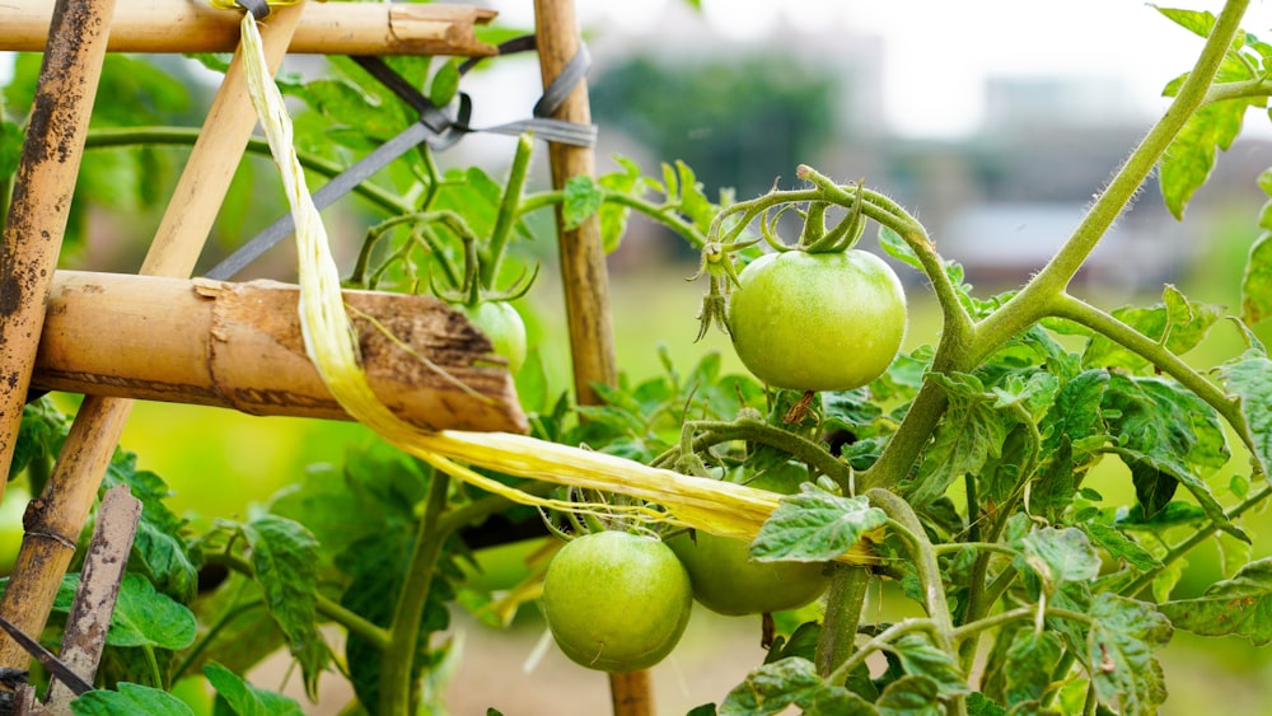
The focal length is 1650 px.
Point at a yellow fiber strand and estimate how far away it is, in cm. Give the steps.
Pixel: (471, 445)
Edge pixels: (242, 38), (868, 557)
Apparent span = sqrt((868 - 242)^2 + (557 - 38)^2) = 813 px
True span: about 27.0 cm
Distance from the camera = focal length * true span / apparent span = 1650 * 27.0 / 813 = 54.8 cm
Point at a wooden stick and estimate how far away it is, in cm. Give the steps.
Pixel: (265, 351)
Edge pixels: (47, 328), (509, 378)
Apparent span = sqrt((509 - 47)^2 + (378 - 328)^2) = 465 px
True span: about 14.8 cm
Distance from the camera = focal length * true span / apparent span = 1650 * 14.8 / 465 = 52.5 cm
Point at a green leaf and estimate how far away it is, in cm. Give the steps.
Pixel: (290, 588)
Edge pixels: (270, 515), (316, 696)
Apparent span = sqrt((316 - 270)^2 + (696 - 515)^2) = 187 px
True span: about 8.3 cm
Distance from the camera = focal length * true span / apparent span = 1650 * 8.3 / 187 = 73.2 cm
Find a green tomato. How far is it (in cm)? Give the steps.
Pixel: (817, 319)
Edge pixels: (729, 322), (905, 317)
Apparent span = sqrt((905 - 729)^2 + (322 - 317)^2) = 176 px
True span: about 6.2 cm
Distance from the camera = focal length * true span / apparent span = 1650 * 6.2 / 176 = 58.1 cm
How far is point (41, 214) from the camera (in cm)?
57.2
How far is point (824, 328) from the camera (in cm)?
57.4
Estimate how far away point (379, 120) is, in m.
0.822
